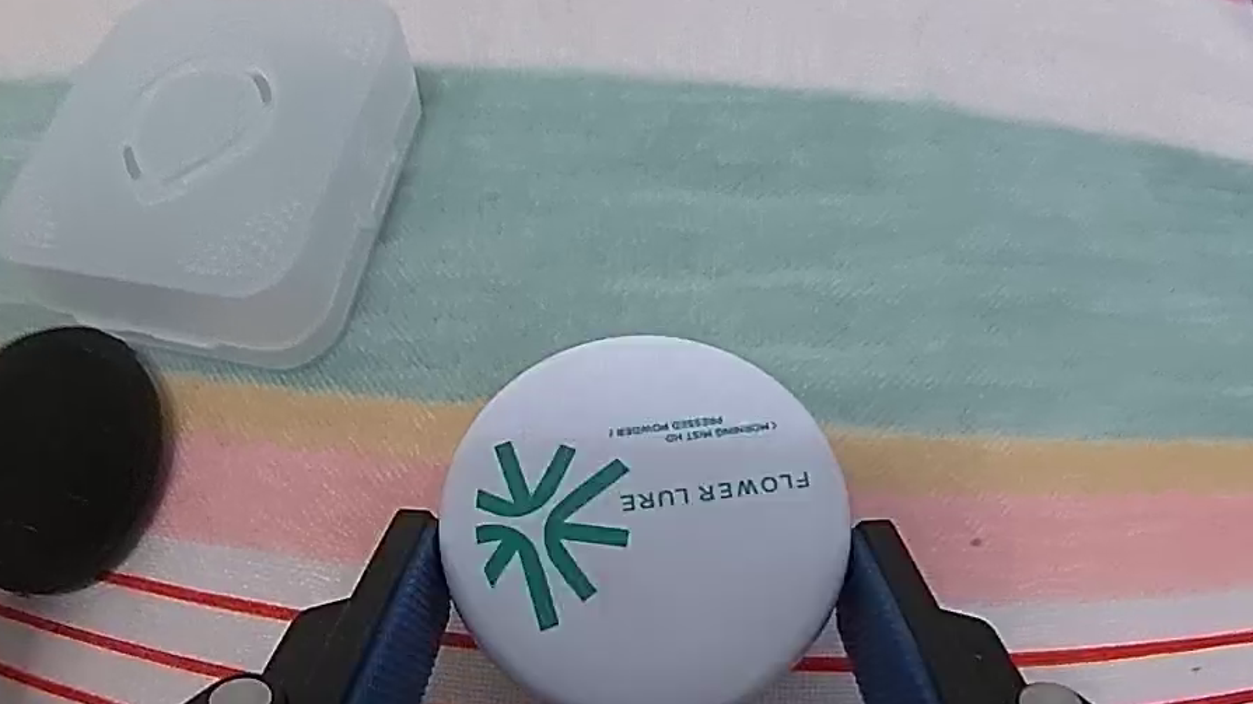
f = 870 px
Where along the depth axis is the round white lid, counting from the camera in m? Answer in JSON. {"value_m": 0.108}
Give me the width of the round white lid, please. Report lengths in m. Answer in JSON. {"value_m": 0.053}
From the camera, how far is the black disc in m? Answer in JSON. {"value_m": 0.138}
